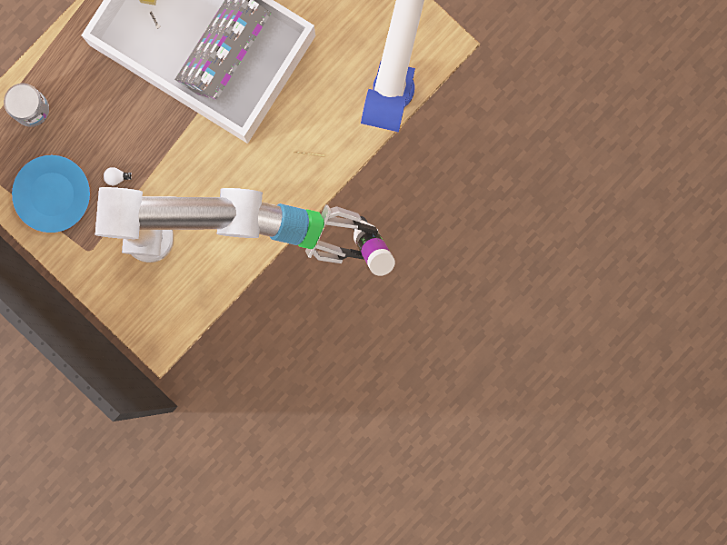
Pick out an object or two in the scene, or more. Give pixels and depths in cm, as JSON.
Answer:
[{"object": "plate", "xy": [51, 193], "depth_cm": 400.8}, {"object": "box", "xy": [223, 47], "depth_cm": 385.9}]

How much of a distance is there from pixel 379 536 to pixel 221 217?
5.333ft

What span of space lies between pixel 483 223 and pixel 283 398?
2.160 ft

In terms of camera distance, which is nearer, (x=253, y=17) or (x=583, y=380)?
(x=253, y=17)

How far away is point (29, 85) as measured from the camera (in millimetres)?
3915

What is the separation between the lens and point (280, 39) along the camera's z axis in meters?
4.03

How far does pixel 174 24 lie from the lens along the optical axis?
4.03 m

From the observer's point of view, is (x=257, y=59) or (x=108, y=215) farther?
(x=257, y=59)

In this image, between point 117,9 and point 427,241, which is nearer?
point 117,9

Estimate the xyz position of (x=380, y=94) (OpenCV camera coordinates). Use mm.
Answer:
(30, -319, 3537)

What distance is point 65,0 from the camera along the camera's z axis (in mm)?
4964

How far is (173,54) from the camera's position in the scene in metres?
4.03

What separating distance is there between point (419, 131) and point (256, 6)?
1142mm

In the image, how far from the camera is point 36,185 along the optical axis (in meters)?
4.01

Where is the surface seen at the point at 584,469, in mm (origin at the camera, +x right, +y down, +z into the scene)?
(548, 487, 4896)

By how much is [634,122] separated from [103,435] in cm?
153.6

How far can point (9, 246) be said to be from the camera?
192.32 inches

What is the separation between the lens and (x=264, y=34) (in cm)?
402.6
